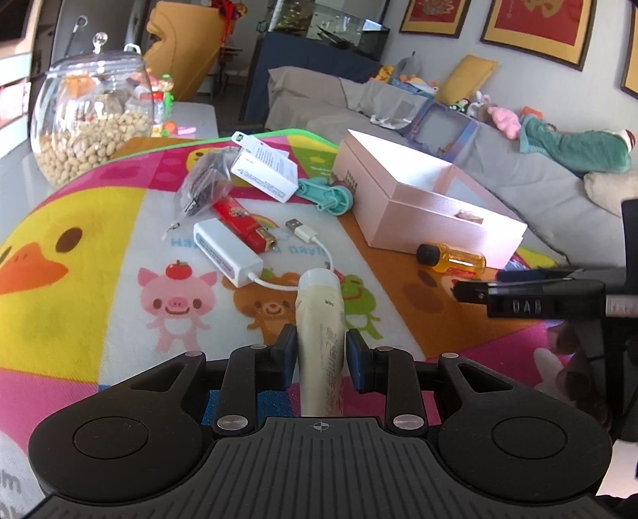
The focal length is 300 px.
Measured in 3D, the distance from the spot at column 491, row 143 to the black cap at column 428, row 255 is 112.0 cm.
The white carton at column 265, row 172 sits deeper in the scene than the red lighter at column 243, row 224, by 5.0 cm.
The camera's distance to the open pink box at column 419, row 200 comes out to 25.4 cm.
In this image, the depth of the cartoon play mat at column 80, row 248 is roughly 16.3 cm.
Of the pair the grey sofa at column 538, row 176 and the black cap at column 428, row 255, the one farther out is the grey sofa.
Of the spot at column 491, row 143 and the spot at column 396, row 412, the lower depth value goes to the spot at column 396, row 412.
